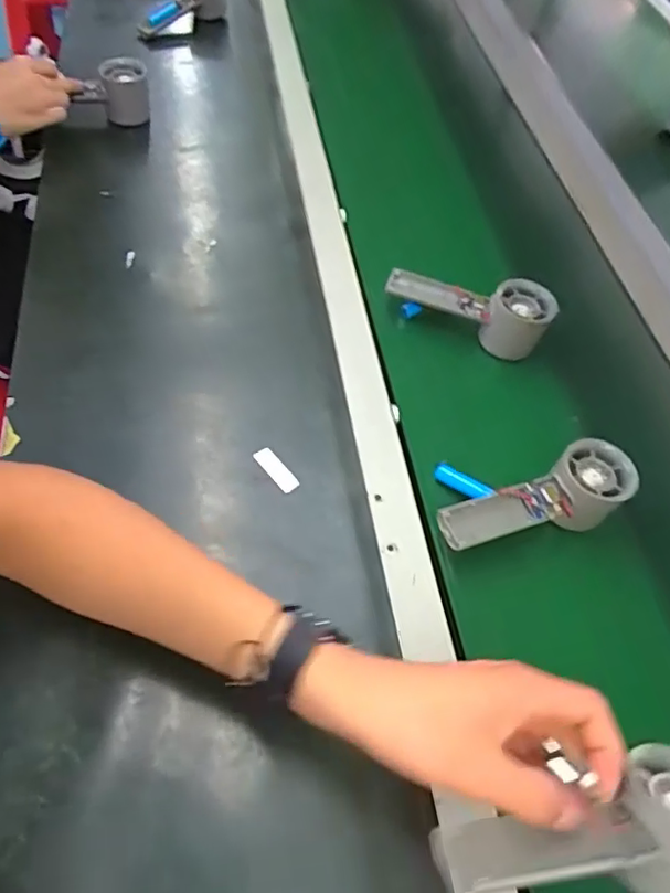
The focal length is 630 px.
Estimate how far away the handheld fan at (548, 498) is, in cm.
50.4
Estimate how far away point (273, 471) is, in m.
0.53
